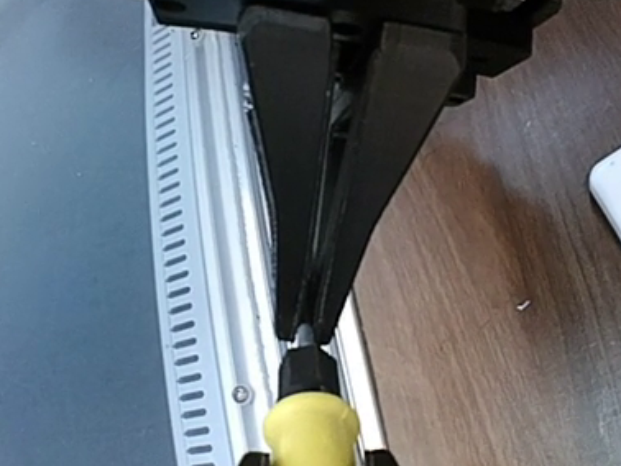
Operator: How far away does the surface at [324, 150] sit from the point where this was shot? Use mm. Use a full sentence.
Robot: The depth of the surface at [324, 150] is 121mm.
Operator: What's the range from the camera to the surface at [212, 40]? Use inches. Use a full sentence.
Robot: The surface at [212, 40] sits 16.1in from the camera.
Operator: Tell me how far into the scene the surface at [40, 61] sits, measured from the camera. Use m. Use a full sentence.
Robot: Looking through the camera, the surface at [40, 61] is about 0.512m away.
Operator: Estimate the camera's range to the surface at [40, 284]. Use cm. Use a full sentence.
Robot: In this image, the depth of the surface at [40, 284] is roughly 40.9cm.
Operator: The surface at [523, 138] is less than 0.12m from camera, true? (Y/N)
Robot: N
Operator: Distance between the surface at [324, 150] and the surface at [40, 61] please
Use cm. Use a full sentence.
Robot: A string stretched from the surface at [324, 150] to the surface at [40, 61] would measure 50.8cm.
